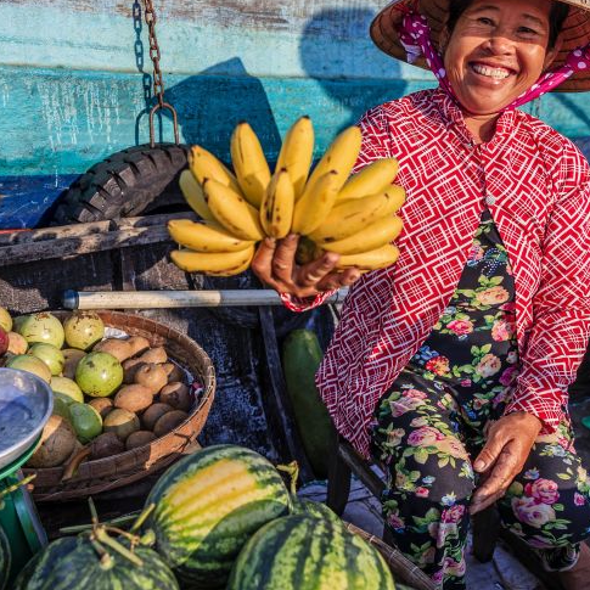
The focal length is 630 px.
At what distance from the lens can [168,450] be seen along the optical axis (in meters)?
2.10

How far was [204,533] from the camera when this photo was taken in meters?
1.21

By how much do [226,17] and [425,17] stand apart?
59.1 inches

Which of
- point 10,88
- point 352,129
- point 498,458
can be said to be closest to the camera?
point 352,129

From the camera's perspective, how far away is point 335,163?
55.9 inches

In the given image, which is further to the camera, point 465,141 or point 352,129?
point 465,141

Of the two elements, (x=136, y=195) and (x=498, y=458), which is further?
(x=136, y=195)

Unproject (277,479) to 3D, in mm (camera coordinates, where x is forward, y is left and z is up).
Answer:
(1314, 34, -380)

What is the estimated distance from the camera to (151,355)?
2.61 m

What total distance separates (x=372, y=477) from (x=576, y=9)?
67.1 inches

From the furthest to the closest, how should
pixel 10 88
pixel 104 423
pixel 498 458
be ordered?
pixel 10 88 > pixel 104 423 > pixel 498 458

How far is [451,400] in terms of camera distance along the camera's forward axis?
6.73 feet

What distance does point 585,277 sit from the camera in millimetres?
2062

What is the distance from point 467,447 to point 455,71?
1.24m

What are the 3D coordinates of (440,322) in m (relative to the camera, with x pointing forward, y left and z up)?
(2.05, -0.48, -0.09)

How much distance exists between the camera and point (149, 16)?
3.14m

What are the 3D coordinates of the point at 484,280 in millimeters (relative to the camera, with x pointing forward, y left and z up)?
(2040, -620, 48)

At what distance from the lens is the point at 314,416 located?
330 centimetres

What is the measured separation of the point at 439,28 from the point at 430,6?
0.36 ft

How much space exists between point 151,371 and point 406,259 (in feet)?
3.69

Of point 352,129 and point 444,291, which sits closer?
point 352,129

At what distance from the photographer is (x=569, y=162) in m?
2.09

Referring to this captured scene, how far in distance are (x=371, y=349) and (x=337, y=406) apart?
29 cm
